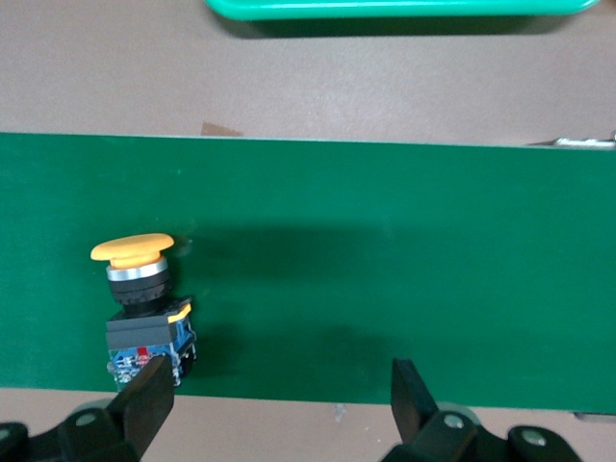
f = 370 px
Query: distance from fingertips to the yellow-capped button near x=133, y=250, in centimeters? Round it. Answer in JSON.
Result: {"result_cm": 9}
